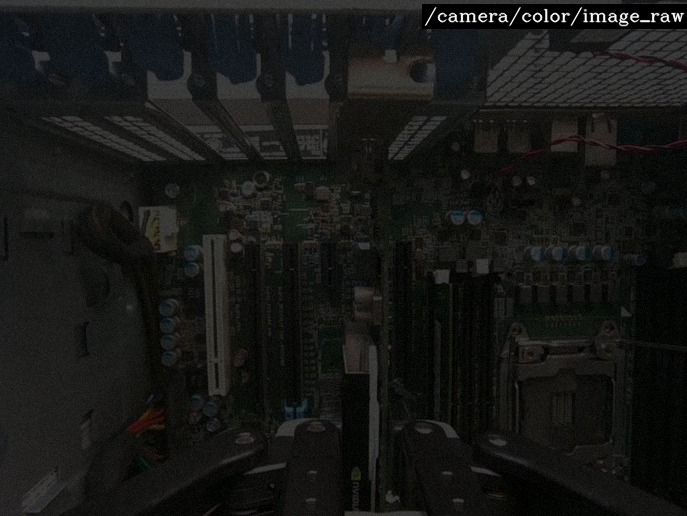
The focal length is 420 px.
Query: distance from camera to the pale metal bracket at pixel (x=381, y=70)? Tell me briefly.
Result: 11.8 cm.
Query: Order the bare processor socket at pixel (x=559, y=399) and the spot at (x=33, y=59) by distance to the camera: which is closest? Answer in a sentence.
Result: It looks like the spot at (x=33, y=59) is nearer.
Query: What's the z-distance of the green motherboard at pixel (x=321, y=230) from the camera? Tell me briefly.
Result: Depth: 23.6 cm.
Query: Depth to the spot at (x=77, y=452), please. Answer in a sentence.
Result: The camera is 17.0 cm from the spot at (x=77, y=452).
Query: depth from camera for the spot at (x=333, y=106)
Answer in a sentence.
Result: The camera is 13.5 cm from the spot at (x=333, y=106).
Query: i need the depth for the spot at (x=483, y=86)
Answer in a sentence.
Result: I'd say 12.8 cm.
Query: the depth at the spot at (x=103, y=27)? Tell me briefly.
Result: Somewhere near 11.4 cm.
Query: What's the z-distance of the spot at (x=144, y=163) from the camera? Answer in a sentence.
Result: The camera is 21.8 cm from the spot at (x=144, y=163).
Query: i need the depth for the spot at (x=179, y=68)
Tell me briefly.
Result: Around 11.7 cm.
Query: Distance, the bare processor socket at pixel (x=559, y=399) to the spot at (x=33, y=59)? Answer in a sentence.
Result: It comes to 28.4 cm.
